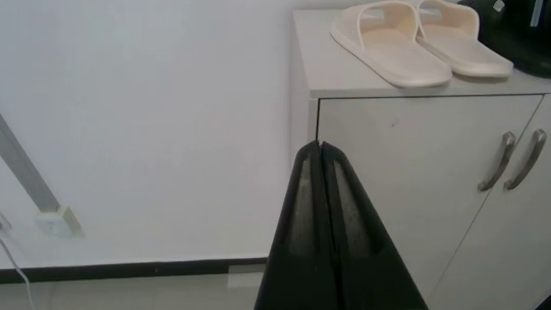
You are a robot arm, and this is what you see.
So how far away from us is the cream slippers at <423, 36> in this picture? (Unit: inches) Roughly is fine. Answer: ~12 inches
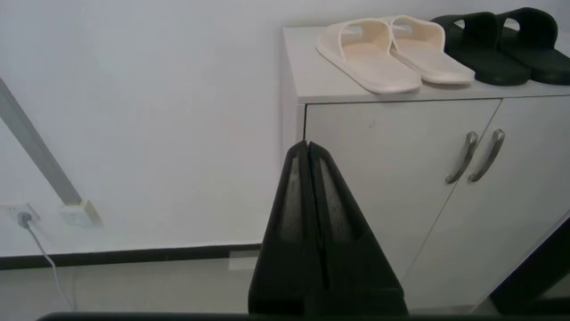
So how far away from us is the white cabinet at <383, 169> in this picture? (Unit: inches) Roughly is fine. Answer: ~13 inches
